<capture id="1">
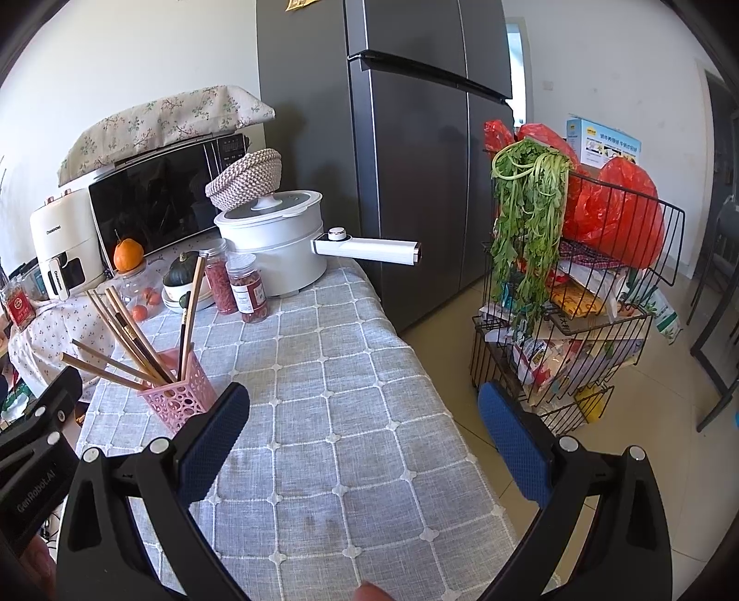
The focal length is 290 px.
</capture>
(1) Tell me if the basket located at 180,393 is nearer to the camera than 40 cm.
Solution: Yes
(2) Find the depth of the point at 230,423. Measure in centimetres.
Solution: 9.0 cm
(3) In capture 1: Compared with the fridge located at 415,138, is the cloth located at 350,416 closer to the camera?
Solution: Yes
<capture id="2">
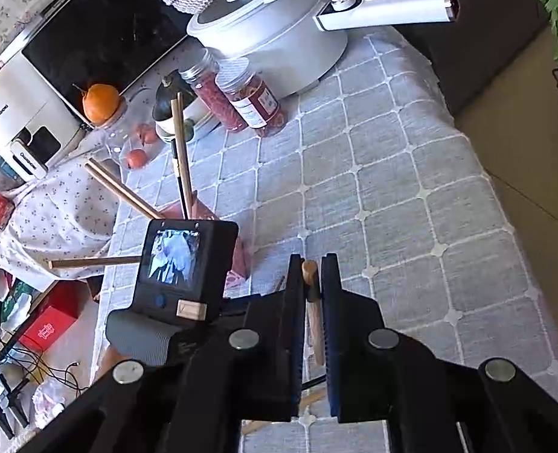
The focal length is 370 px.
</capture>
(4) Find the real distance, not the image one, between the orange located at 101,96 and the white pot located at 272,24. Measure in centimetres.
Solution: 37.4 cm
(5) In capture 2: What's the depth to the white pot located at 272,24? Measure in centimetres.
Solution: 47.1 cm
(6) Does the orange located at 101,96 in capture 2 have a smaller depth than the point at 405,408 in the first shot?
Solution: No
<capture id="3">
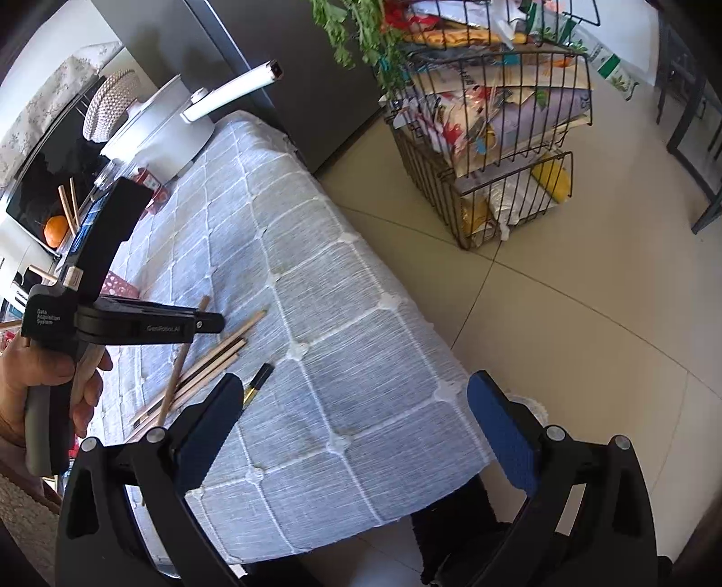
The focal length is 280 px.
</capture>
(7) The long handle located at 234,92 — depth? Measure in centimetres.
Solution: 33.9 cm
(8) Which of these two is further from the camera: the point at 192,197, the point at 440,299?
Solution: The point at 440,299
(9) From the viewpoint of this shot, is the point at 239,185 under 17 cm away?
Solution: No
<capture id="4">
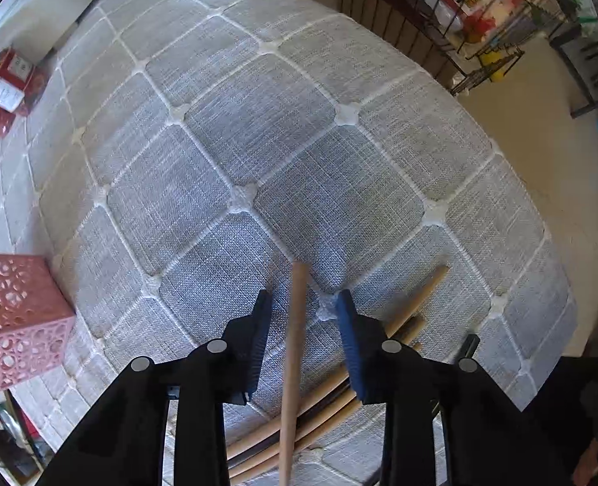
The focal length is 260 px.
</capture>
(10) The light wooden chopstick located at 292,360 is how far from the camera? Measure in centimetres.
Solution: 11.9 cm
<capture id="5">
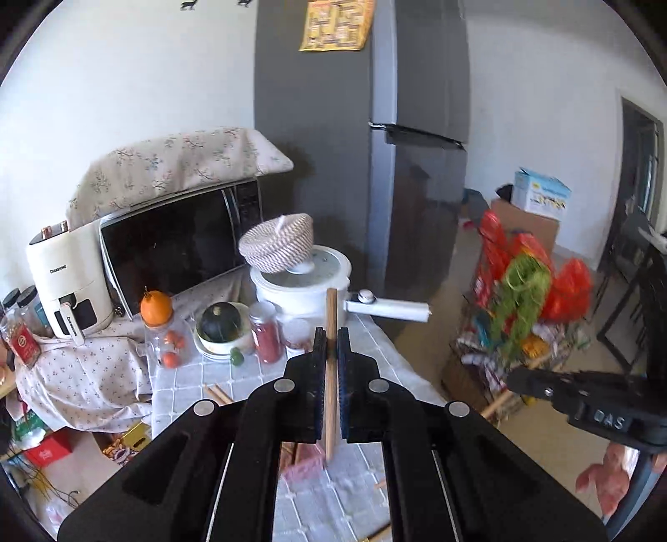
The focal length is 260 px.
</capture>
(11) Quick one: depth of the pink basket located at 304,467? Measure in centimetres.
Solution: 29.8 cm
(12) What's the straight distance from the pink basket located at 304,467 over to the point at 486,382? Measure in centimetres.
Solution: 54.0 cm
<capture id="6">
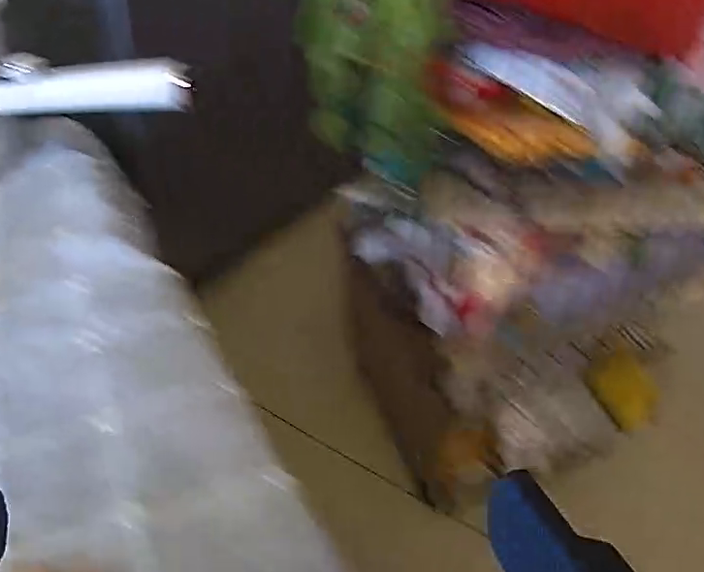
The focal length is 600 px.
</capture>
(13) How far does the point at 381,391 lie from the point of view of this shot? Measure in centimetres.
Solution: 68.1 cm
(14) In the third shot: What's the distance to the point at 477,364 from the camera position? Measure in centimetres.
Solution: 45.7 cm
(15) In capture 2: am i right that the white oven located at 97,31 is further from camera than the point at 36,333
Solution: No
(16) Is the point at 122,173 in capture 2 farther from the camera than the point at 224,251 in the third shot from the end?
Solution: Yes
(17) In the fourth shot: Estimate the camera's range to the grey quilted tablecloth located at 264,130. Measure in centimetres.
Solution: 12.6 cm
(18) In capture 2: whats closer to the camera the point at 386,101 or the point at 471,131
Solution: The point at 386,101
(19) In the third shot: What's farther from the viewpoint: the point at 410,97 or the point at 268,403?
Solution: The point at 410,97
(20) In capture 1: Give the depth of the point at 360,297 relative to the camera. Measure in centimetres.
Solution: 55.2 cm
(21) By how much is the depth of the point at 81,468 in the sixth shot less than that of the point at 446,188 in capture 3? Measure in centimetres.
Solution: 11.8 cm
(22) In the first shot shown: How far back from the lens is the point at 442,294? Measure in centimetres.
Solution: 98.5 cm
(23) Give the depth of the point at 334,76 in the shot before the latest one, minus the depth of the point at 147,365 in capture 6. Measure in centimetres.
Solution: 22.8 cm
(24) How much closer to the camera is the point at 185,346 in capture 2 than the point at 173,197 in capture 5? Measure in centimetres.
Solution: 26.4 cm
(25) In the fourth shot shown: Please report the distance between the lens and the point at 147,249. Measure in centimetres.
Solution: 12.8 cm
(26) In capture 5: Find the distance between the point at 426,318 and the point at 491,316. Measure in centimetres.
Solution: 17.6 cm
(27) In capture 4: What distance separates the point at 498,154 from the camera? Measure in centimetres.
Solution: 12.0 cm
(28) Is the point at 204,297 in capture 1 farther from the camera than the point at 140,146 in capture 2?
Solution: No
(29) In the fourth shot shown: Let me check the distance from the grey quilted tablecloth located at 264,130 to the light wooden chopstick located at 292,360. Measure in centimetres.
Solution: 11.9 cm
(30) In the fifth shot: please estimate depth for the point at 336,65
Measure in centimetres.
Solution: 54.4 cm
